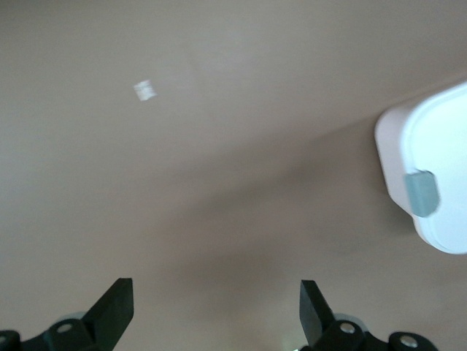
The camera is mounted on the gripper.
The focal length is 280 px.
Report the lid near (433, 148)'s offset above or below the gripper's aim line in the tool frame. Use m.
It's 0.084 m up in the gripper's frame.
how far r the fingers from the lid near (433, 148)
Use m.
That's about 0.359 m.
